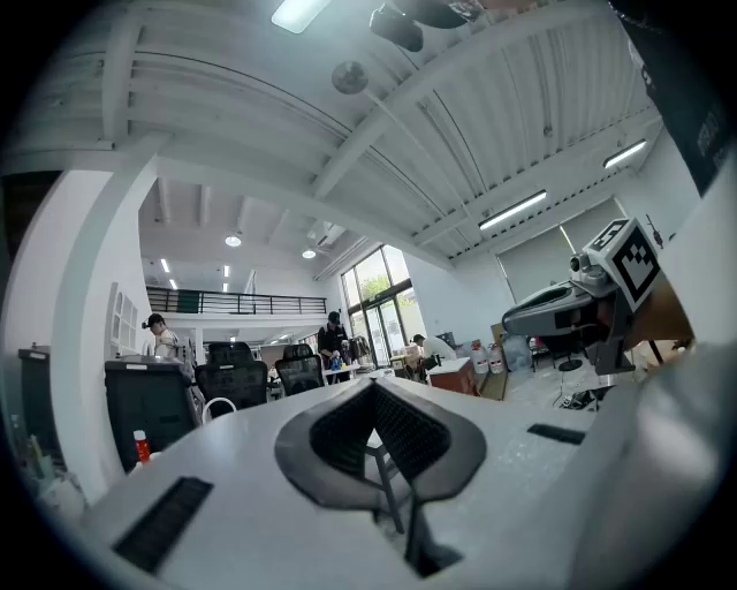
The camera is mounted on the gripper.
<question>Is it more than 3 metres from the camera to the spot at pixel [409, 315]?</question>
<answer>yes</answer>
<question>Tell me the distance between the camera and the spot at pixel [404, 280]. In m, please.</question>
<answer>~5.76 metres</answer>
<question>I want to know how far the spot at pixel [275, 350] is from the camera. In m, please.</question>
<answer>~6.60 metres</answer>
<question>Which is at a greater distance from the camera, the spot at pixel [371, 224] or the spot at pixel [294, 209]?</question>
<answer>the spot at pixel [371, 224]</answer>
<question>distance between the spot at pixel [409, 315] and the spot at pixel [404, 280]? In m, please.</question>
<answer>~1.17 metres</answer>
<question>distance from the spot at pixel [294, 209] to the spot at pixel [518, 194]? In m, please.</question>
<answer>~3.27 metres</answer>
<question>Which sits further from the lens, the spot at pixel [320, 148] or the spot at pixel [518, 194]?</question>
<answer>the spot at pixel [518, 194]</answer>
